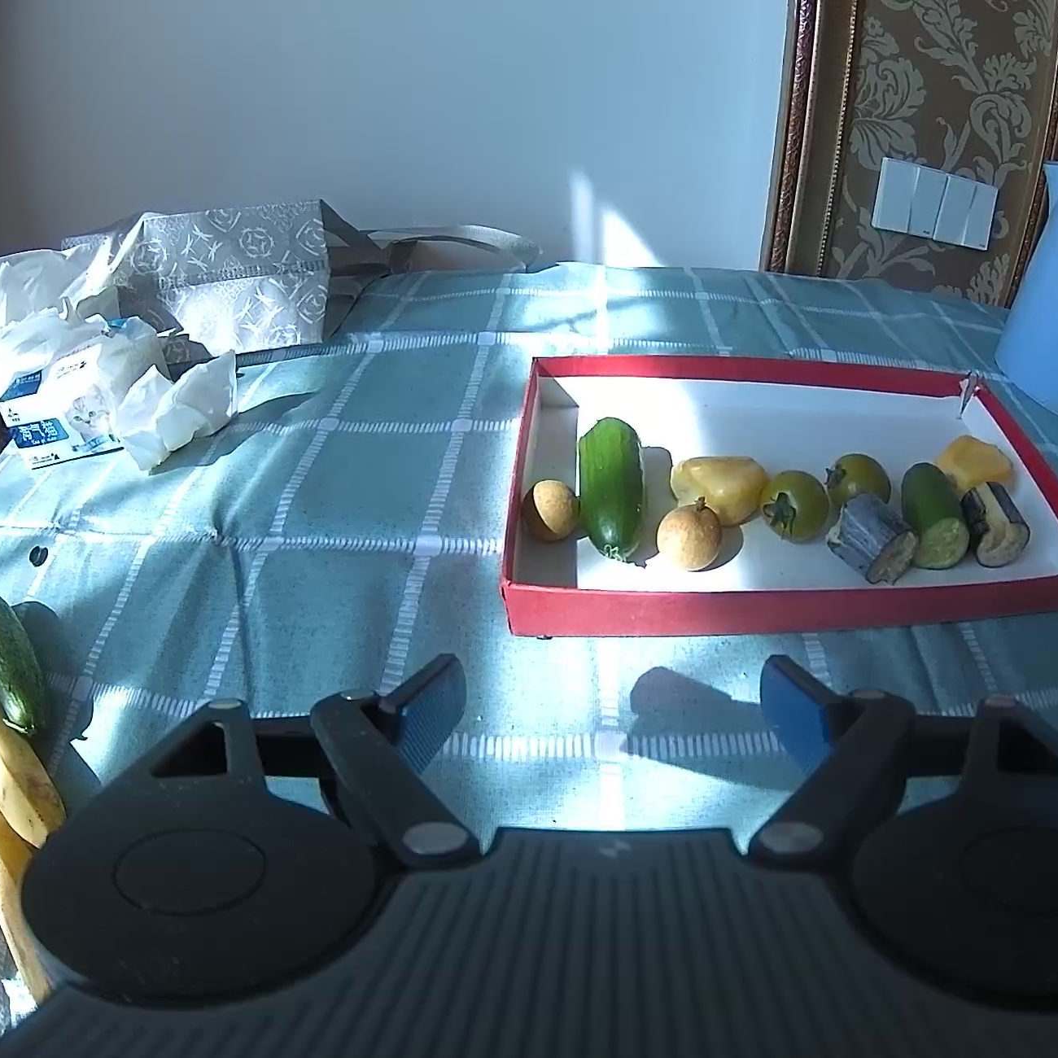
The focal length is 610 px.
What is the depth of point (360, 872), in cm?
5.1
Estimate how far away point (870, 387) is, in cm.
38.1
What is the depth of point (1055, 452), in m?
0.38
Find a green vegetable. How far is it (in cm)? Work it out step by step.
Pixel: (613, 494)
Edges: (579, 490), (644, 488)
Apparent size = √((644 - 579)² + (490 - 488)²) = 65 px
Real size ≈ 3.0 cm
Distance = focal length × real size / apparent size = 610 × 3.0 / 65 = 28.2 cm
